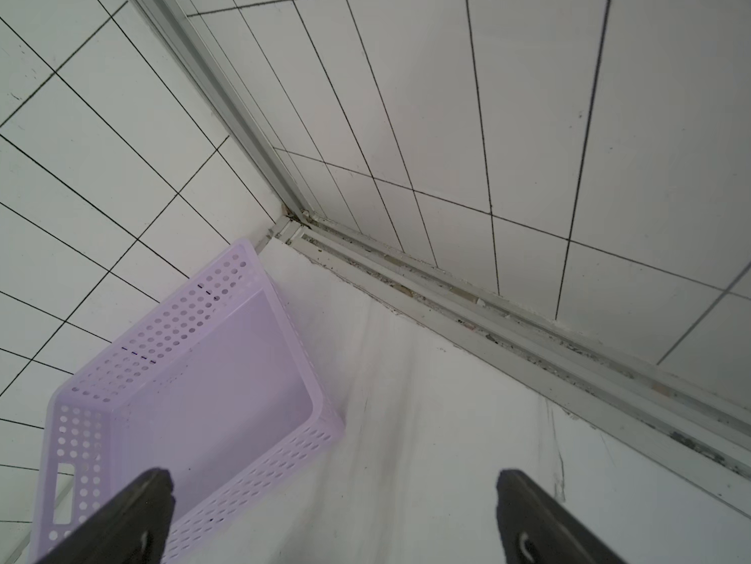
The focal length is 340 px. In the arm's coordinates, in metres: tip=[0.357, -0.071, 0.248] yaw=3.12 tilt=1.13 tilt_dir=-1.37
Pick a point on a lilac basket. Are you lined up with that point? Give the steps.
Lilac basket: at (201, 398)
Going straight down, the gripper lands at: (461, 528)
Error right in the image ~ -0.305 m
Error up in the image ~ 0.139 m
Image right, in the arm's axes = (cos(yaw), sin(yaw)) = (cos(3.12), sin(3.12)) = (-1.000, 0.022)
Image up, in the arm's axes = (-sin(yaw), cos(yaw)) = (-0.022, -1.000)
Move = error right * image right + error up * image up = -0.305 * (-1.000, 0.022) + 0.139 * (-0.022, -1.000) = (0.302, -0.146) m
New position = tip + move = (0.357, -0.071) + (0.302, -0.146) = (0.659, -0.217) m
Distance to move = sqrt(0.302**2 + (-0.146)**2) = 0.335 m
Lined up (within 0.02 m)? 0.335 >= 0.02, so no
